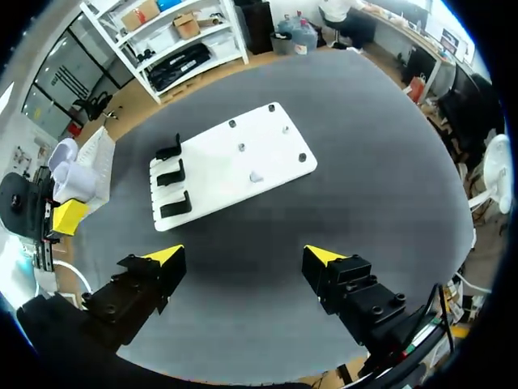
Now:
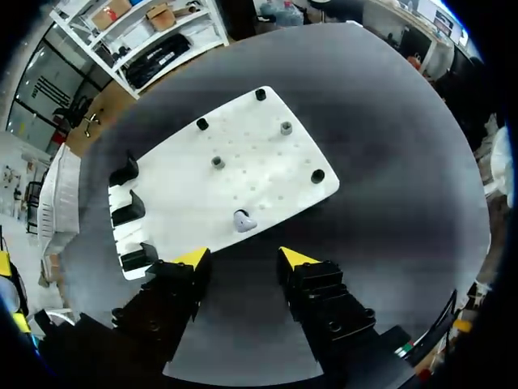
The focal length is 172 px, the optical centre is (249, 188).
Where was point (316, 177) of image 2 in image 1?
[301, 158]
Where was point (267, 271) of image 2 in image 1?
[268, 215]
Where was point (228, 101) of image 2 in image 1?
[249, 111]
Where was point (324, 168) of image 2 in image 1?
[306, 153]
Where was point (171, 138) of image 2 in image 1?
[209, 131]
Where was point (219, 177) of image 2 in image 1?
[242, 155]
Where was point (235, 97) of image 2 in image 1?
[254, 108]
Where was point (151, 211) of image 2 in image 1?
[191, 176]
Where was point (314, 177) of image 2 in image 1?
[300, 158]
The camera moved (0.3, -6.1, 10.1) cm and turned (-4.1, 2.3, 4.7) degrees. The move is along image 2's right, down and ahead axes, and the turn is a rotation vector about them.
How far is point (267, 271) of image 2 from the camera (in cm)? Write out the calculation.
In image 1: (268, 215)
Lens distortion: too large to triangulate
Depth by eye ≈ 15.2 cm
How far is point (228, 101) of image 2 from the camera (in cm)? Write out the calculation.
In image 1: (249, 111)
Lens distortion: too large to triangulate
Depth by eye ≈ 21.2 cm
